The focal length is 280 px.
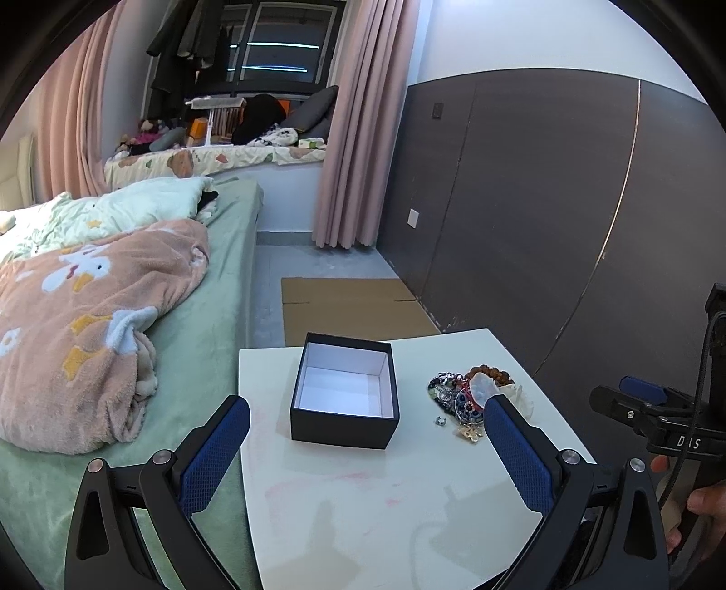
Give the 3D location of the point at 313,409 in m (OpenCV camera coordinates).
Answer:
(-0.060, 0.109, 0.311)

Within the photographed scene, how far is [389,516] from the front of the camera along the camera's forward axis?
219 mm

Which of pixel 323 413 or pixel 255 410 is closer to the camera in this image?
pixel 323 413

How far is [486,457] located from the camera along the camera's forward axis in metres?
0.286

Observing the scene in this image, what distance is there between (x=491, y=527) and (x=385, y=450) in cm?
15.2

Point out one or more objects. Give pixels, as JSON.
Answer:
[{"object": "pink blanket", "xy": [86, 327]}]

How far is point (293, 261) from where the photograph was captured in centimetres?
160.9

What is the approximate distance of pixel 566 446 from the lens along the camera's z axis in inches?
11.62

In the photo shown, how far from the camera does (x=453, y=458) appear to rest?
0.283 meters

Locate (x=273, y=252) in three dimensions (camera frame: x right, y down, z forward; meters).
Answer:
(-0.580, -0.403, 1.671)

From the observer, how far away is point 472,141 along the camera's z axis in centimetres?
93.5

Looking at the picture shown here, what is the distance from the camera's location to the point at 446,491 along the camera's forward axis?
24.6 cm

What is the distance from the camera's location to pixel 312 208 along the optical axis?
1.709 meters

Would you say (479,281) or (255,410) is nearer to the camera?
(255,410)

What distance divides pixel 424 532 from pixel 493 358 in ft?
1.048

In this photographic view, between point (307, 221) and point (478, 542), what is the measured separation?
1842mm

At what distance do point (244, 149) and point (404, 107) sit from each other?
1034 mm

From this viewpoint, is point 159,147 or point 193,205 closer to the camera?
point 193,205
